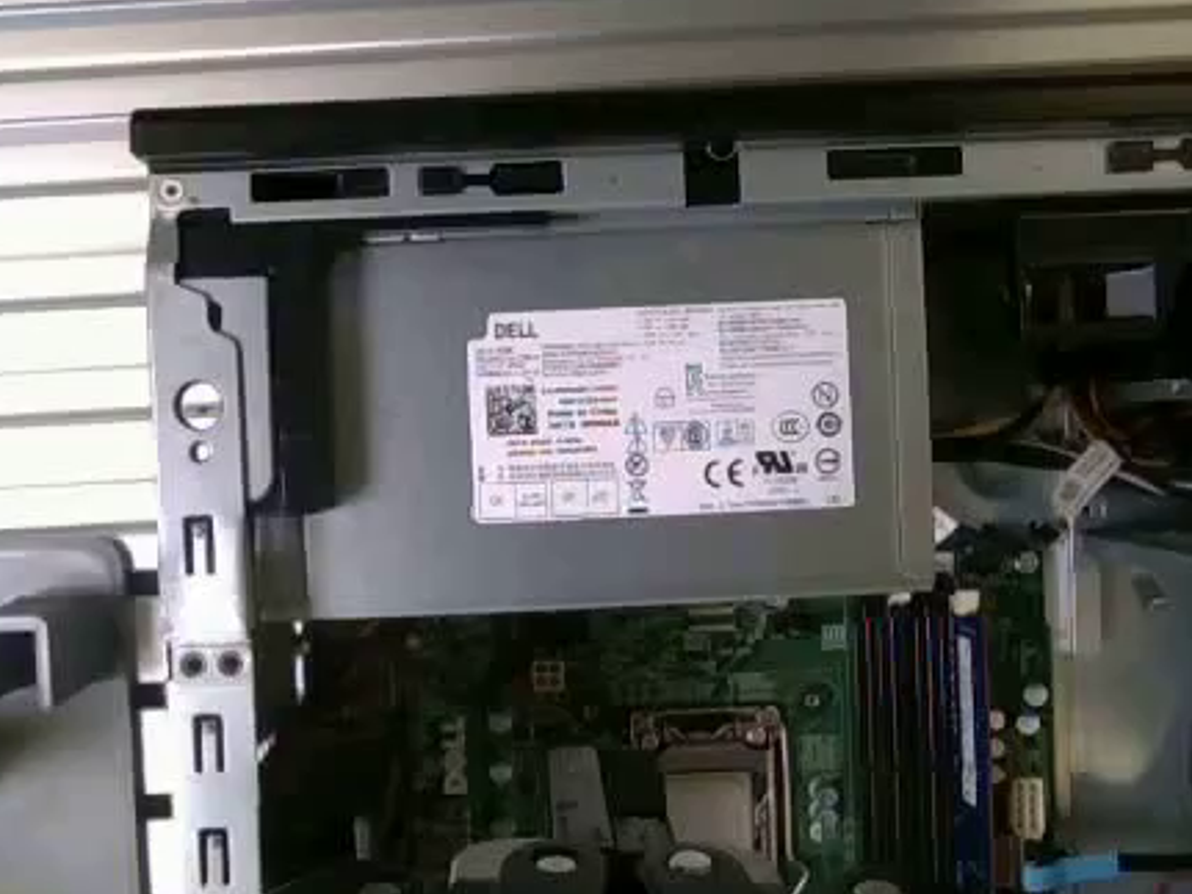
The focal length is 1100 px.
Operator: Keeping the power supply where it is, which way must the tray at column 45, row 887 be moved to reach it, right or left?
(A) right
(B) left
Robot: A
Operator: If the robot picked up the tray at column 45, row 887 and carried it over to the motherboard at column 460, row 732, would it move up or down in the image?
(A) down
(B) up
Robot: B
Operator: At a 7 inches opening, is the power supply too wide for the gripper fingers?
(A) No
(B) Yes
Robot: A
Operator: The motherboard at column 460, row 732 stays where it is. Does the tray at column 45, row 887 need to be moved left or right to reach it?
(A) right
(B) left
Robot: A
